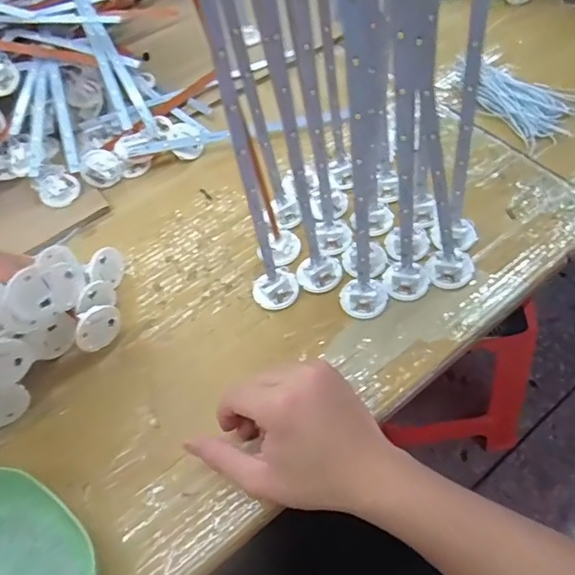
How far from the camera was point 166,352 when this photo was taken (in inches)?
17.06

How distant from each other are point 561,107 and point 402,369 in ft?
1.101

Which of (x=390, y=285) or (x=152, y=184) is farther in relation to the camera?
(x=152, y=184)

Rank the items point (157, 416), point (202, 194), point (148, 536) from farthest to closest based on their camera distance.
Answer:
point (202, 194) > point (157, 416) > point (148, 536)

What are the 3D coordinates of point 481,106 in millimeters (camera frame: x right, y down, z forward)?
(213, -199, 537)

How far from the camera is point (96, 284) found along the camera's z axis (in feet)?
1.467

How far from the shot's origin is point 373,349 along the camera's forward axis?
15.75 inches

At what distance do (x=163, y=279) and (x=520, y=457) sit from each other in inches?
37.12

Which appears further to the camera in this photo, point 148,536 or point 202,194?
point 202,194

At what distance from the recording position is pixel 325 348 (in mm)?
410

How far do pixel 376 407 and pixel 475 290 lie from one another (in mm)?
133

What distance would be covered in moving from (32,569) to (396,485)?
9.53 inches

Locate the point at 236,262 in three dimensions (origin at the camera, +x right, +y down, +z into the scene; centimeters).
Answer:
(-4.5, -2.4, 47.7)

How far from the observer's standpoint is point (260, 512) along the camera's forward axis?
352 millimetres

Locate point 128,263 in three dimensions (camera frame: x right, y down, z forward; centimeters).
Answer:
(-14.7, -2.4, 49.6)

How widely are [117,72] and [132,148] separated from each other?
0.079 m

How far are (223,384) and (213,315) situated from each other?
64 millimetres

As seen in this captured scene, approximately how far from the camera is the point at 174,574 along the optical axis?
1.115 feet

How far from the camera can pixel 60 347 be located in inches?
17.48

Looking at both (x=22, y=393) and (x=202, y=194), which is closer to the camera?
(x=22, y=393)

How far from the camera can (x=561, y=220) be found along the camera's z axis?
43.9cm

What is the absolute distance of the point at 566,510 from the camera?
0.995m

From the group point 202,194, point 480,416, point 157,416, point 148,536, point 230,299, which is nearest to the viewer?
point 148,536
